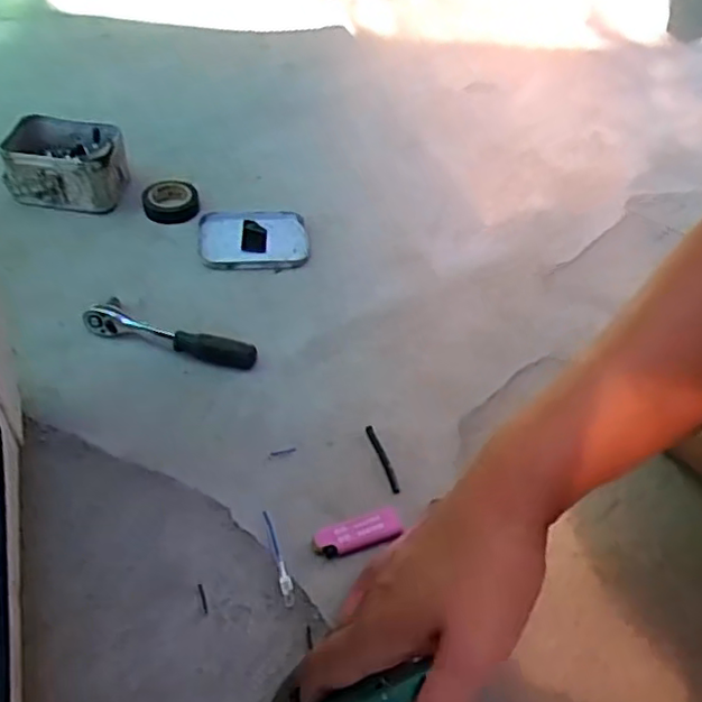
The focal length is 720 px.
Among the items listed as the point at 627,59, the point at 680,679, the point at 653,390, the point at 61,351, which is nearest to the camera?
the point at 653,390

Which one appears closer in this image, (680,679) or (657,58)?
(680,679)

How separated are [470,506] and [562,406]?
59 millimetres

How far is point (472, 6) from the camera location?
1.118m

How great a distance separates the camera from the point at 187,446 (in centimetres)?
55.4

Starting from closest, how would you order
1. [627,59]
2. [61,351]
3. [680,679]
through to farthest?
1. [680,679]
2. [61,351]
3. [627,59]

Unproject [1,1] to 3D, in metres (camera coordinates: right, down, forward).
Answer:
(-0.459, -0.459, 0.949)

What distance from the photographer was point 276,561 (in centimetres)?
49.8

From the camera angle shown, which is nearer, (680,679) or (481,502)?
(481,502)

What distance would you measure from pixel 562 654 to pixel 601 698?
0.033 metres

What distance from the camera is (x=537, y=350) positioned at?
2.160ft

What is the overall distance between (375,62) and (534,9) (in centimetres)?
33.6

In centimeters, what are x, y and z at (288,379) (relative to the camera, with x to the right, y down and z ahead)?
(-5.3, 2.4, 60.9)

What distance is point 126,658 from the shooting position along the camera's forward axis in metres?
0.448

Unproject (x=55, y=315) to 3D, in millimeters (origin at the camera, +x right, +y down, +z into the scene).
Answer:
(-252, -30, 616)

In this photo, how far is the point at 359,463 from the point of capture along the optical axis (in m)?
0.558

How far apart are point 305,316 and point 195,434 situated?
15.7 centimetres

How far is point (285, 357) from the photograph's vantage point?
0.623 metres

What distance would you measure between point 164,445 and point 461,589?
1.043ft

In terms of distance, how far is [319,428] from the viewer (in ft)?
1.884

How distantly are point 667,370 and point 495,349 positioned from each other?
0.351 meters

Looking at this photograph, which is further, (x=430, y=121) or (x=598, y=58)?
(x=598, y=58)

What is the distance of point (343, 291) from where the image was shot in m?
0.700
